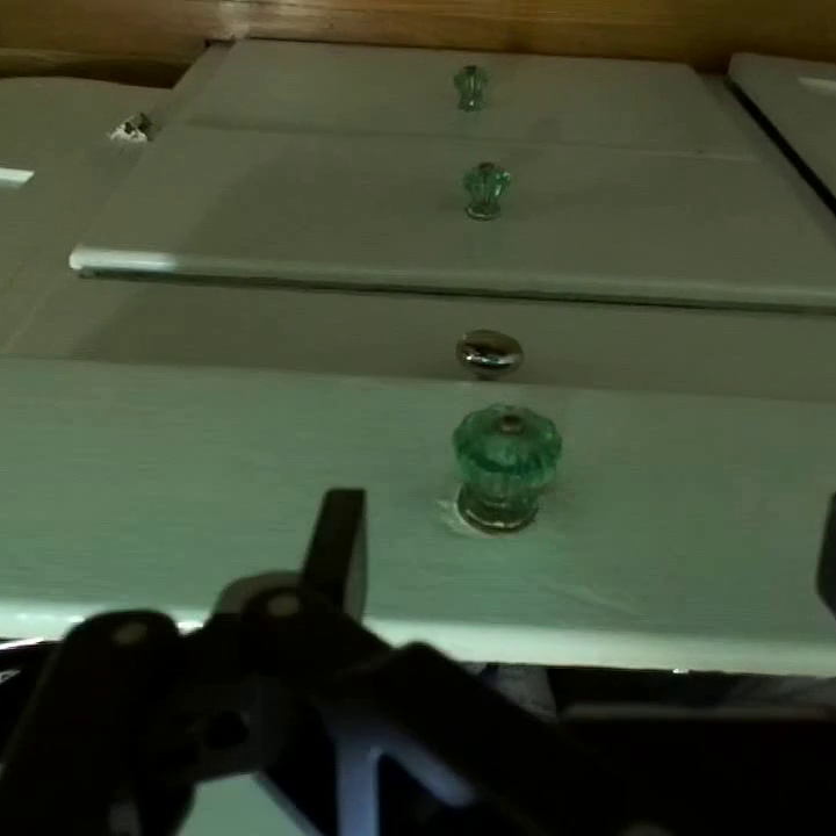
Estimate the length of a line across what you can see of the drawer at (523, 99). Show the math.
Actual span ≈ 44.0 cm
Opposite edges: (209, 81), (720, 111)
Apparent span = √((720 − 209)² + (111 − 81)²) = 512 px
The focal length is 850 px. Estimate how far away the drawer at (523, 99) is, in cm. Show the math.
Distance from the camera = focal length × actual span ÷ apparent span = 850 × 44.0 ÷ 512 = 73.0 cm
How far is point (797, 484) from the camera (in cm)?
26.7
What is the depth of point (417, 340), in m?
0.437
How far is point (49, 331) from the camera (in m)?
0.426
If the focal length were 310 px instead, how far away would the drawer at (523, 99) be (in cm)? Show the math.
Distance from the camera = focal length × actual span ÷ apparent span = 310 × 44.0 ÷ 512 = 26.6 cm
